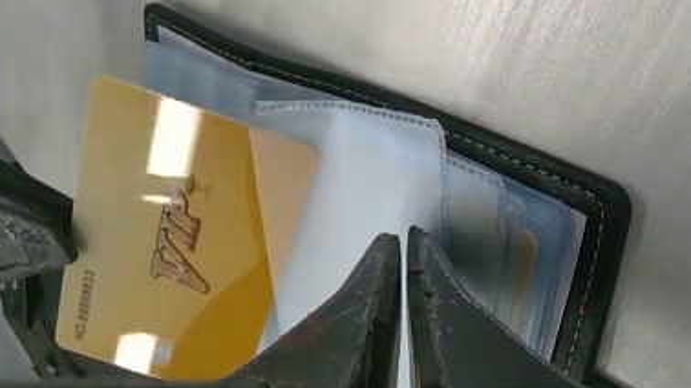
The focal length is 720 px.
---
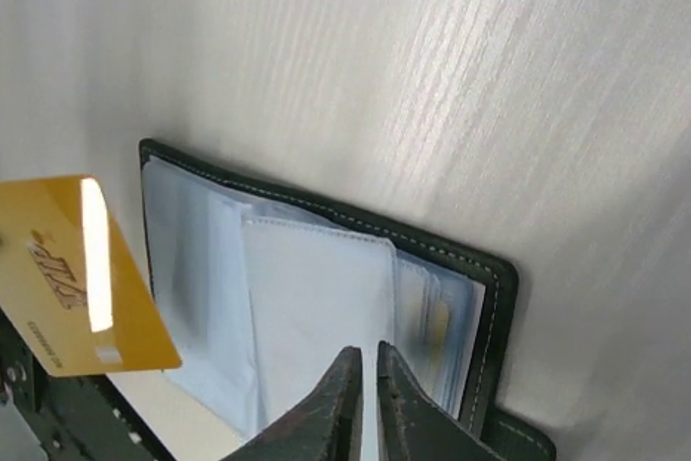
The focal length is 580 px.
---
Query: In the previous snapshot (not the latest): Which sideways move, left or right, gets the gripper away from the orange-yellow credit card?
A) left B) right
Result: B
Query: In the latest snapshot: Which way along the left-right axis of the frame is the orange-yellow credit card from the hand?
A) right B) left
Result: B
